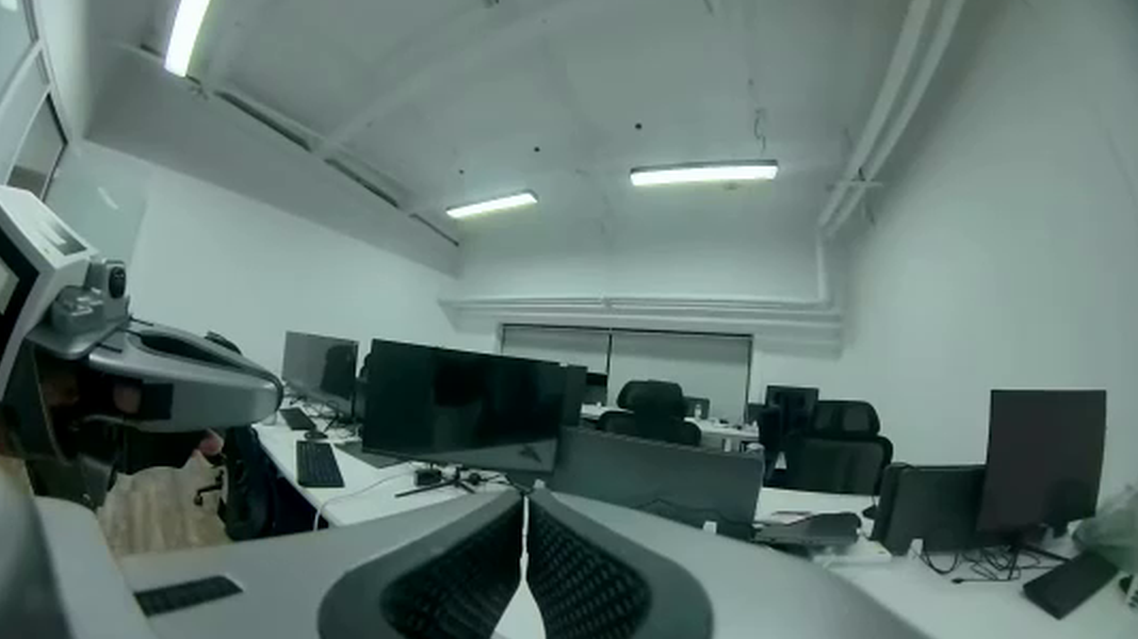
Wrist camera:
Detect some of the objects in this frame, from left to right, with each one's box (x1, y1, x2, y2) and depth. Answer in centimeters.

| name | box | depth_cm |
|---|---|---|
| black computer monitor | [283, 332, 358, 420] | 173.8 |
| black keyboard | [296, 441, 345, 488] | 92.9 |
| black computer monitor | [362, 341, 567, 473] | 95.8 |
| black computer monitor | [560, 364, 588, 428] | 114.1 |
| black computer monitor | [582, 373, 607, 405] | 420.2 |
| black office chair | [599, 381, 701, 445] | 159.9 |
| black computer monitor | [765, 386, 818, 437] | 237.0 |

